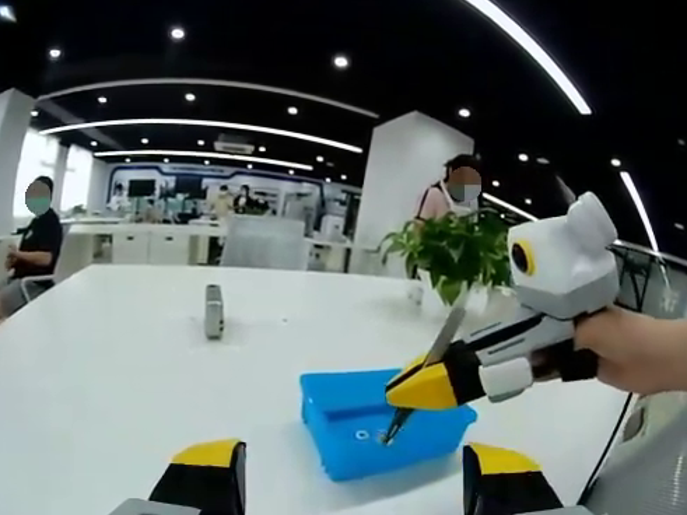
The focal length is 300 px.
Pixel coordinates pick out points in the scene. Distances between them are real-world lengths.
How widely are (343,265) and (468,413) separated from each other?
3.86 metres

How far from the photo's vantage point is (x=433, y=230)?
773mm

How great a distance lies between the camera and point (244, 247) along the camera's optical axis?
162.6 cm

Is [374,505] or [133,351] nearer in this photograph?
[374,505]

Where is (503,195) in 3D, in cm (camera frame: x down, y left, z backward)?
(-125.0, -291.1, -483.9)

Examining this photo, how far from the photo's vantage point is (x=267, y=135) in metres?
4.86

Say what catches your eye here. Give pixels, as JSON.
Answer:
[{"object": "dark ceiling", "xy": [245, 10]}, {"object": "blue rectangular plastic container", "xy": [337, 438]}]

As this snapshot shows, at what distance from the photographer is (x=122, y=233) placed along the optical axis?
2.07 metres

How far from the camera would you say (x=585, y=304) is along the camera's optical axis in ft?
0.45

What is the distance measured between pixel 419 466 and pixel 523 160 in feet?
15.51

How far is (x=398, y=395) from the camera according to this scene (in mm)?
179

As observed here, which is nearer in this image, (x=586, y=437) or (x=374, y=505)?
(x=374, y=505)

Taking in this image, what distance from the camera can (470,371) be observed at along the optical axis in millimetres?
161

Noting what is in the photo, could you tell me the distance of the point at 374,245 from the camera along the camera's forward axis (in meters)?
3.52

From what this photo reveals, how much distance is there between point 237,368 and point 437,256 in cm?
57.0

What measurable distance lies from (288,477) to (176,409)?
0.16m

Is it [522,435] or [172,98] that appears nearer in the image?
[522,435]

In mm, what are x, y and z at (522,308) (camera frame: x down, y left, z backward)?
(37, -144, -204)
